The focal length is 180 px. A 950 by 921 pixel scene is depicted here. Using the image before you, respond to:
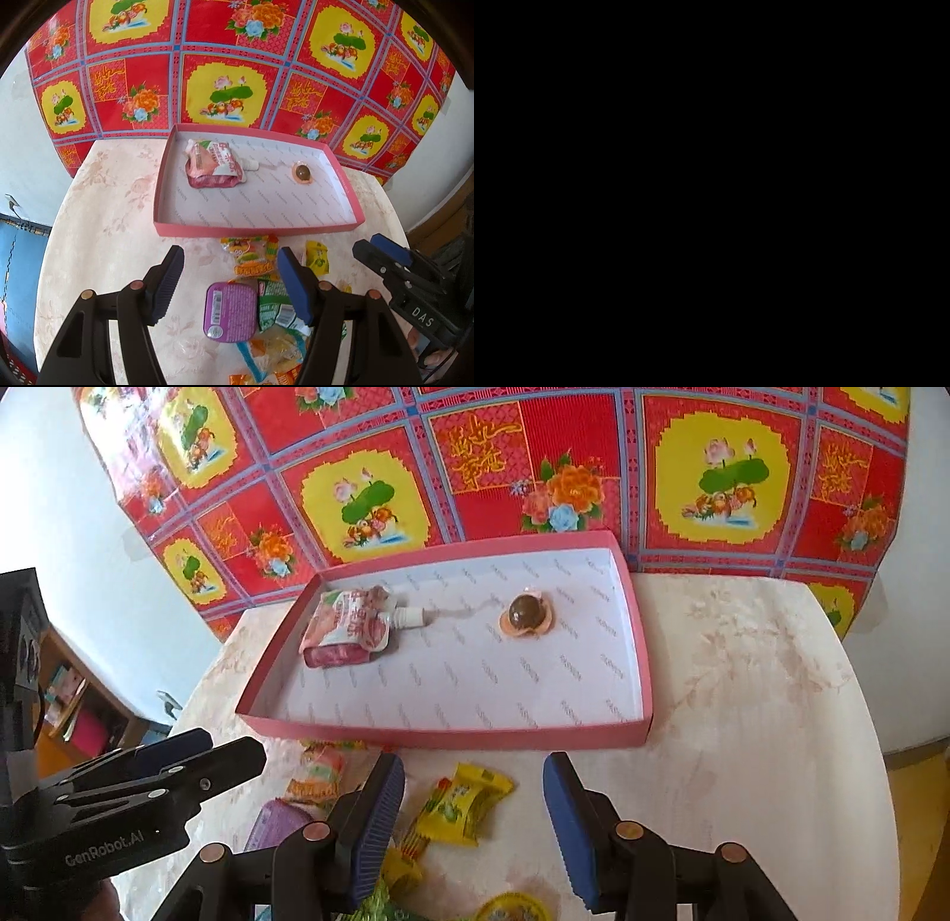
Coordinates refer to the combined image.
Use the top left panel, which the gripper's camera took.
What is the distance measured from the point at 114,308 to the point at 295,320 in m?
0.137

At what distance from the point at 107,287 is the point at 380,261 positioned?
25.0 cm

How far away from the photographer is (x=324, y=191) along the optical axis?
0.887 feet

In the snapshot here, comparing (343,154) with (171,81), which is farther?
(343,154)

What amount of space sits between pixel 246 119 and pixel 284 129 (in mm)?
69

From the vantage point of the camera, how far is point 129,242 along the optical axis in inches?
6.82

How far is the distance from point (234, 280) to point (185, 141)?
0.725 feet

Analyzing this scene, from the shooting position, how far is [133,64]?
16.7 cm

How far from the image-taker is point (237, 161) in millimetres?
244

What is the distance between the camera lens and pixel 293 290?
0.266ft

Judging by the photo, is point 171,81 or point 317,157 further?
point 317,157

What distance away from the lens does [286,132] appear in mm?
286

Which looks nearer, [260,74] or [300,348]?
[300,348]

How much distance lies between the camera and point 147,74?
7.25 inches

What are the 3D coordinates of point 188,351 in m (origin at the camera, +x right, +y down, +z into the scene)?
(-0.038, 0.139, 0.121)

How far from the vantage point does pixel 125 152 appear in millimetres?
245

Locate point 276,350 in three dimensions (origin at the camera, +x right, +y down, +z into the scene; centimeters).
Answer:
(4.2, 13.3, 11.6)

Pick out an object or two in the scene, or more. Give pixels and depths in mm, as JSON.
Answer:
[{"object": "green-and-white crinkled packet", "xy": [274, 308], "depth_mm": 131}, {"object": "glossy red sheet", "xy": [225, 59], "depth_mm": 182}, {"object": "purple square lidded tub", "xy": [230, 311], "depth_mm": 138}, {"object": "shallow cardboard tray", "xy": [258, 230], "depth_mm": 178}]
